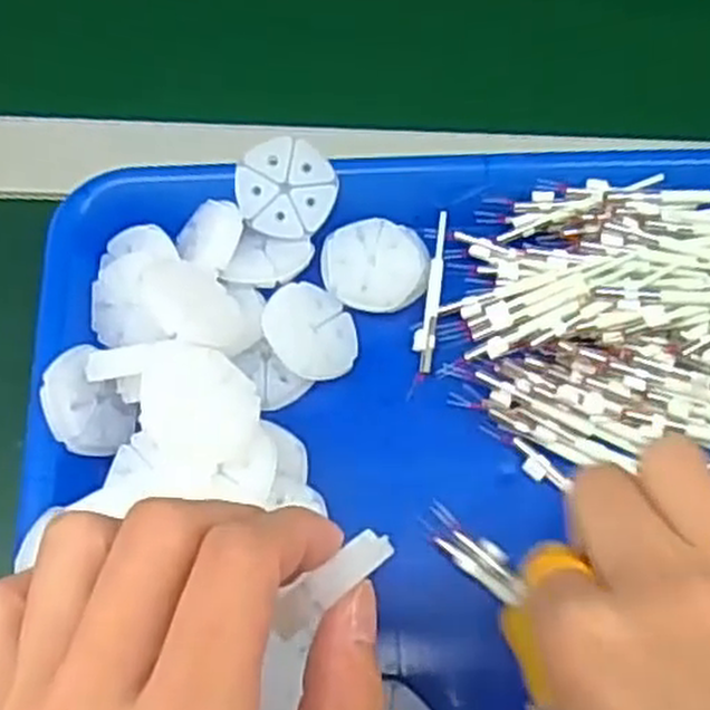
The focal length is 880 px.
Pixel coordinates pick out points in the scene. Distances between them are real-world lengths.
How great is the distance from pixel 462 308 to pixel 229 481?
11.8cm

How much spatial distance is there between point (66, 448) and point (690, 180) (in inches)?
10.20

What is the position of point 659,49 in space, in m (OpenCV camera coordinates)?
(0.236, -0.237, 0.670)

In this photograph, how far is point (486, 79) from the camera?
0.736 metres

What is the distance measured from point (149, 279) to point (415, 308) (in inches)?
4.10

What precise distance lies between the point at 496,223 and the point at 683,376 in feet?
0.310

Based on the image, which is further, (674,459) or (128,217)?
(128,217)

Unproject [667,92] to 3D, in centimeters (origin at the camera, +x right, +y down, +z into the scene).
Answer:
(24.3, -20.5, 67.5)

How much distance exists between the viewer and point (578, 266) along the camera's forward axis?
0.336 metres

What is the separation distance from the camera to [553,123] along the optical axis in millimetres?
726

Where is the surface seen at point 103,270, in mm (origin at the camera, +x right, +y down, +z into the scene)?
(-94, -32, 329)

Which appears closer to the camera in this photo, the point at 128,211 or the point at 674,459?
the point at 674,459

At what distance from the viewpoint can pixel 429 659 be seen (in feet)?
0.972

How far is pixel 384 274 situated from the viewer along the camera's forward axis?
336mm

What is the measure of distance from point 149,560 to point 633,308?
207 mm

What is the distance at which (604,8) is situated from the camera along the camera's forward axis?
26.93 inches

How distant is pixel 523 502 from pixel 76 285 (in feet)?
0.599

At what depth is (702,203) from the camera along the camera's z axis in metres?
0.350

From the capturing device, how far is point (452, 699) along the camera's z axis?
0.946 ft

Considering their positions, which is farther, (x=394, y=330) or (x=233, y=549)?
(x=394, y=330)

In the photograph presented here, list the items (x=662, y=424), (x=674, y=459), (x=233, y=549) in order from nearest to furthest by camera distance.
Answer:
1. (x=233, y=549)
2. (x=674, y=459)
3. (x=662, y=424)

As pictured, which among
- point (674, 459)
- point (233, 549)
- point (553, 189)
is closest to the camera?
point (233, 549)

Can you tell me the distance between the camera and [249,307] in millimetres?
319
